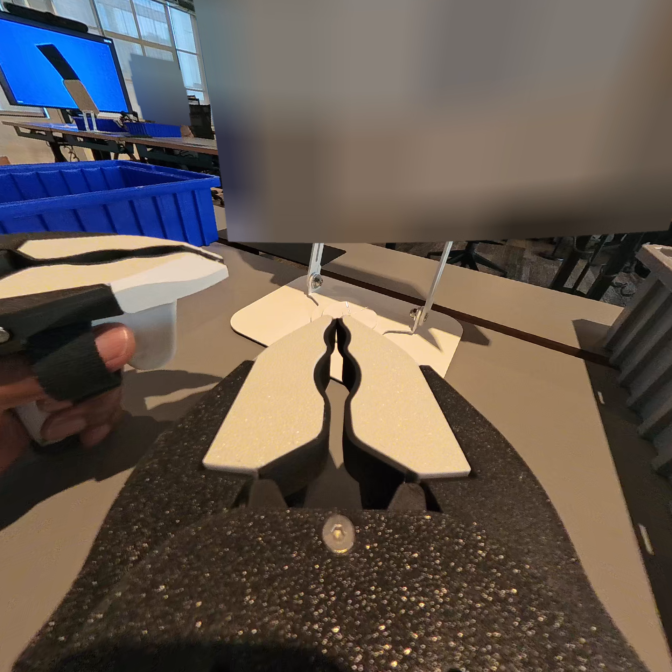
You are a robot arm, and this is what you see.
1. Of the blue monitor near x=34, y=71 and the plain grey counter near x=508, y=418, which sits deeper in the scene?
blue monitor
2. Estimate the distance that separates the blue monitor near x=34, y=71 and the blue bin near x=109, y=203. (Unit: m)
6.100
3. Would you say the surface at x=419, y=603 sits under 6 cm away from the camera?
Yes
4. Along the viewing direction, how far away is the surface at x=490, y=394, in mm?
244
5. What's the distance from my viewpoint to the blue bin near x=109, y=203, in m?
0.341
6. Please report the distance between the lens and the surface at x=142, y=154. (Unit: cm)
240.8
